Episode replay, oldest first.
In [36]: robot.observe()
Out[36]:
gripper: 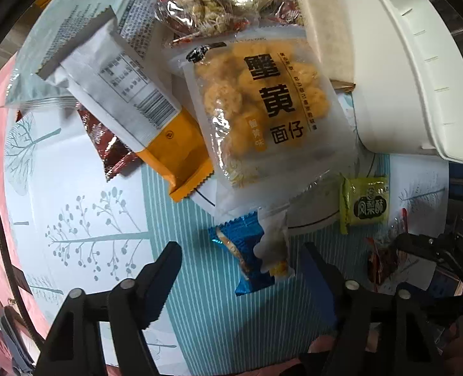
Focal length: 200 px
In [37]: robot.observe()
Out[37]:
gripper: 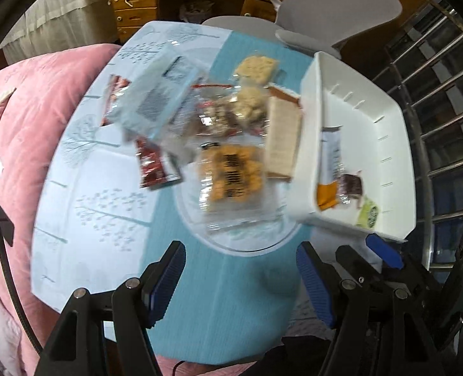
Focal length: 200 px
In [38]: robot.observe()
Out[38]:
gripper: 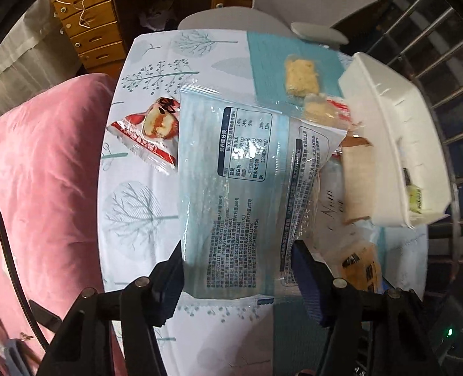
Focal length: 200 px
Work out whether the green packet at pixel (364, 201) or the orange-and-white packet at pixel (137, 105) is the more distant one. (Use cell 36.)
the green packet
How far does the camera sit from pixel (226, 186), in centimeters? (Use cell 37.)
23 cm
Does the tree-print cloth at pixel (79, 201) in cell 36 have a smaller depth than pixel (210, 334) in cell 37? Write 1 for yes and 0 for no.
1
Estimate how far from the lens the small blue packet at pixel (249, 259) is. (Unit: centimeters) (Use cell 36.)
12 cm
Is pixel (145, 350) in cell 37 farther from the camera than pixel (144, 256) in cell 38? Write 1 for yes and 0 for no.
0
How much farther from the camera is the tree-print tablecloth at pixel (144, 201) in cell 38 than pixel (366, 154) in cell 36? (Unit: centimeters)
7 cm
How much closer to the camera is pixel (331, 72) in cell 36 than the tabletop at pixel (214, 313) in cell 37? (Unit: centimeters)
12 cm
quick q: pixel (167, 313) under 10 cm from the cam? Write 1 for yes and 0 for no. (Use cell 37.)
0
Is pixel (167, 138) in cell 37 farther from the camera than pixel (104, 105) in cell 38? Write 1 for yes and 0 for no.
0
